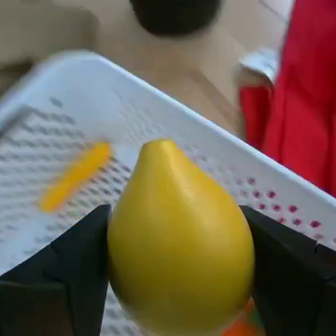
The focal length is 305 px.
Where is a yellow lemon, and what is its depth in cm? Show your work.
Position in the image: (177, 237)
Endpoints: (107, 244), (251, 234)
Span in pixels = sqrt((251 - 107)^2 + (244 - 234)^2) = 144 px
Real span ≈ 4.0 cm
Depth = focal length * real span / span in pixels = 305 * 4.0 / 144 = 8.5 cm
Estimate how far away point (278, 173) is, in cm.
12.7
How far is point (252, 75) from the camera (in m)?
0.248
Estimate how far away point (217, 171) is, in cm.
15.9
